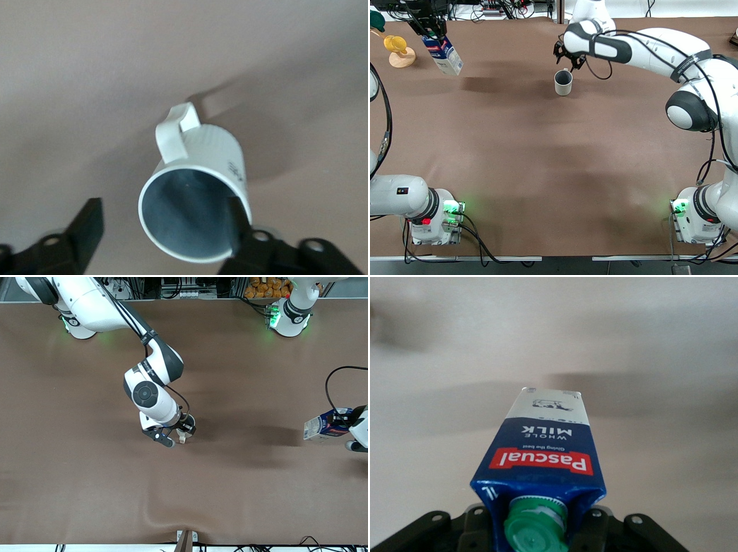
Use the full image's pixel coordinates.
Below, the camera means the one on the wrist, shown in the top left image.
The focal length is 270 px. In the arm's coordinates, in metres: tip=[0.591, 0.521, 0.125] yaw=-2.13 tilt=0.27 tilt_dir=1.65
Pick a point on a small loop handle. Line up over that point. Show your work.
Small loop handle: at (175, 130)
Where the gripper would land: (199, 128)
Error right in the picture ≈ -0.005 m
Error up in the picture ≈ 0.031 m
Picture right, in the arm's axes = (cos(yaw), sin(yaw)) = (cos(-2.13), sin(-2.13)) = (-0.531, -0.848)
Picture up, in the arm's axes = (-sin(yaw), cos(yaw)) = (0.848, -0.531)
Move = error right × picture right + error up × picture up = -0.005 × (-0.531, -0.848) + 0.031 × (0.848, -0.531) = (0.029, -0.012) m
New position = tip + move = (0.591, 0.521) + (0.029, -0.012) = (0.620, 0.509) m
Length of the move = √(0.029² + (-0.012)²) = 0.031 m
Lined up already (within 0.02 m)? 0.031 ≥ 0.02, so no
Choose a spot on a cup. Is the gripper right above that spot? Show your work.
Cup: at (196, 201)
Where the gripper would land: (199, 128)
Error right in the picture ≈ 0.006 m
Error up in the picture ≈ -0.051 m
Picture right, in the arm's axes = (cos(yaw), sin(yaw)) = (cos(-2.13), sin(-2.13)) = (-0.531, -0.848)
Picture up, in the arm's axes = (-sin(yaw), cos(yaw)) = (0.848, -0.531)
Move = error right × picture right + error up × picture up = 0.006 × (-0.531, -0.848) + (-0.051) × (0.848, -0.531) = (-0.046, 0.022) m
New position = tip + move = (0.591, 0.521) + (-0.046, 0.022) = (0.545, 0.543) m
Length of the move = √((-0.046)² + 0.022²) = 0.051 m
Lined up (within 0.02 m)? 0.051 ≥ 0.02, so no
